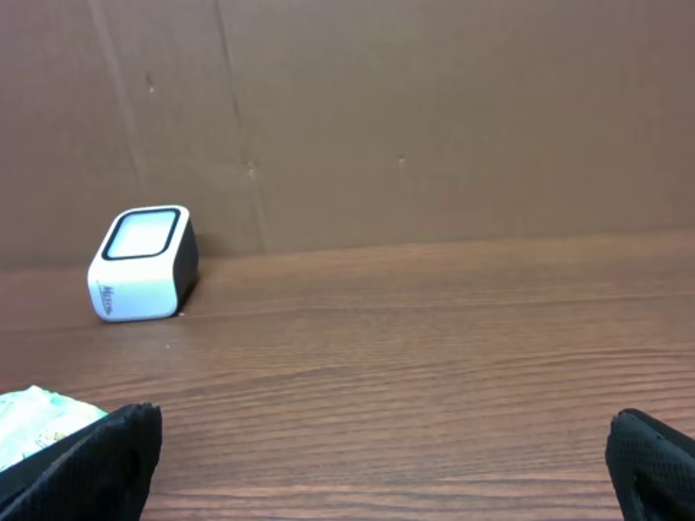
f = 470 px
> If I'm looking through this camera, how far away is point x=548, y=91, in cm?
53 cm
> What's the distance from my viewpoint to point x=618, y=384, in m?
0.35 m
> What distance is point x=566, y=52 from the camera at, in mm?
514 mm
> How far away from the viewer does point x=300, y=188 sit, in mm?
612 mm
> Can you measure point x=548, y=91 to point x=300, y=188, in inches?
13 in
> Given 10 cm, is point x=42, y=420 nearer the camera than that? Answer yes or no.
no
